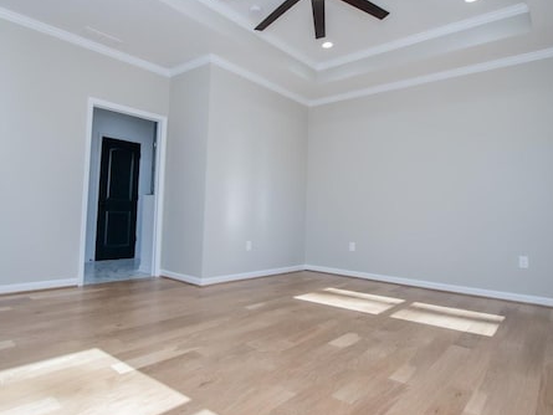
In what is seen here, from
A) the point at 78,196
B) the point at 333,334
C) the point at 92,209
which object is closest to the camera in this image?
the point at 333,334

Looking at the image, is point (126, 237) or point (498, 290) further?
point (126, 237)

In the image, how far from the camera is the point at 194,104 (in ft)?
13.2

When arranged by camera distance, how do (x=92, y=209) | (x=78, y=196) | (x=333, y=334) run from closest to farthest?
(x=333, y=334)
(x=78, y=196)
(x=92, y=209)

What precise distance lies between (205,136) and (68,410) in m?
2.99

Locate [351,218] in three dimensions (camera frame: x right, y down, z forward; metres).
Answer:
(0.97, 0.13, 4.85)

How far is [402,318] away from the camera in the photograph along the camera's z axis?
9.63ft

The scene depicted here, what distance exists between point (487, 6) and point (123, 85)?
3629 millimetres

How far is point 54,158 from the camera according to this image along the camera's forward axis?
3276 millimetres

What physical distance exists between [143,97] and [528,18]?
3838 millimetres

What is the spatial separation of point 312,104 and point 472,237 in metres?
2.75

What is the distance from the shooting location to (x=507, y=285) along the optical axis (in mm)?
3779

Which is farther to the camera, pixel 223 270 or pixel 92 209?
pixel 92 209

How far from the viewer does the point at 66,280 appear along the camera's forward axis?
3.40 metres

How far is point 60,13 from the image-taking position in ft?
9.61

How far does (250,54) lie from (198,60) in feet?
2.03

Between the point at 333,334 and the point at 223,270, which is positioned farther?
the point at 223,270

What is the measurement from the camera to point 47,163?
323cm

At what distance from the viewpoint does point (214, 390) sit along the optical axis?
5.17ft

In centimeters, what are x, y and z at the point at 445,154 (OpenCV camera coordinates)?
(188, -60, 417)

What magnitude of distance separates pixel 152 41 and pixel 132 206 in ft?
10.2

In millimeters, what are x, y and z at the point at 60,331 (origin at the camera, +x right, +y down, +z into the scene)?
(-1382, 786, 2192)

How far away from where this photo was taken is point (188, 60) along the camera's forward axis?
3954 millimetres
